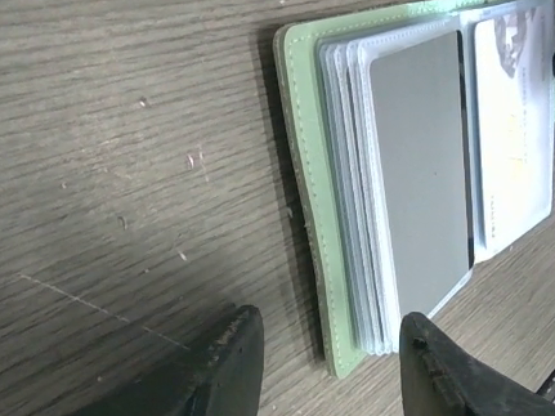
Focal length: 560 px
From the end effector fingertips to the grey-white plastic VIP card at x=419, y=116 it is 6 centimetres.
